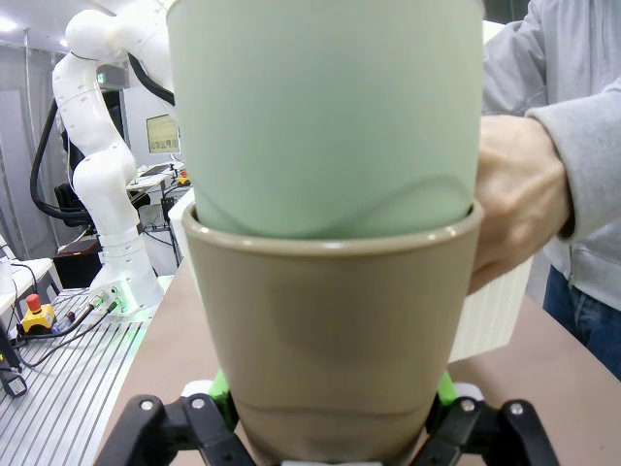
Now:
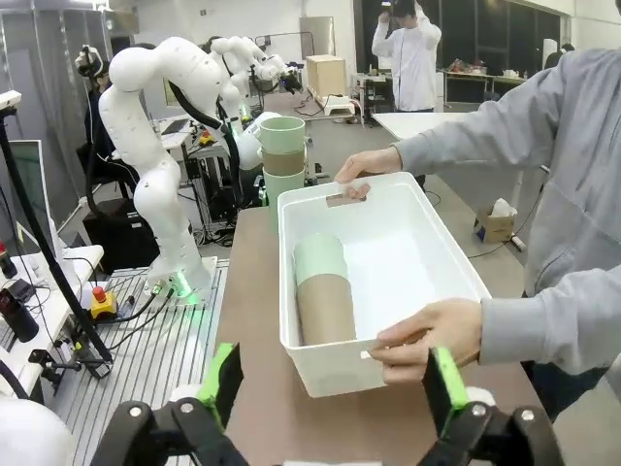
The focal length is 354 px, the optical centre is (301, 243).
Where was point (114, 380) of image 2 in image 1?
[29, 400]
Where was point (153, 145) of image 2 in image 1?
[102, 122]
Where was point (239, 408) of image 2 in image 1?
hidden
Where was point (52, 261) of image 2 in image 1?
out of view
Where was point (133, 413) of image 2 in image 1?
on the gripper
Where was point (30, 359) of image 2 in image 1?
out of view
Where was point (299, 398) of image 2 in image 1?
hidden
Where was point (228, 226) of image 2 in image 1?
hidden
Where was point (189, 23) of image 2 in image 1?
hidden
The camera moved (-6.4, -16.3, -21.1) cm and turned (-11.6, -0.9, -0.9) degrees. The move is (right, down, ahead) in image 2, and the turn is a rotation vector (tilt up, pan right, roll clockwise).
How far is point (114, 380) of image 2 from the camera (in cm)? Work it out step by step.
Match in image 1: (29, 400)
Lens distortion: too large to triangulate
Depth ≈ 82.0 cm
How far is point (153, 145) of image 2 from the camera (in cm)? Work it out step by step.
Match in image 1: (102, 122)
Lens distortion: too large to triangulate
Depth ≈ 82.3 cm
